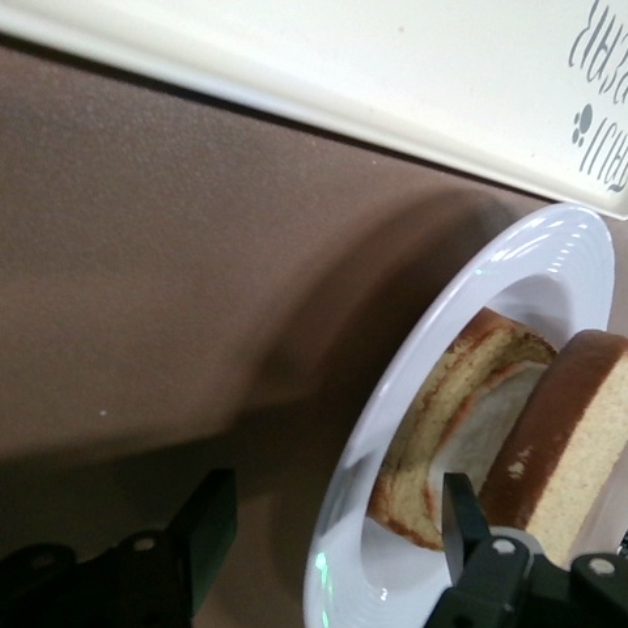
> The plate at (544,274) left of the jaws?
No.
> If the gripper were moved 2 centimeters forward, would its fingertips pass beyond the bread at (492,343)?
No.
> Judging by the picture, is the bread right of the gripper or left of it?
right
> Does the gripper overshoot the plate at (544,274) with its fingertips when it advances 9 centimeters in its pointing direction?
Yes.
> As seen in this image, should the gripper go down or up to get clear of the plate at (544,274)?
down
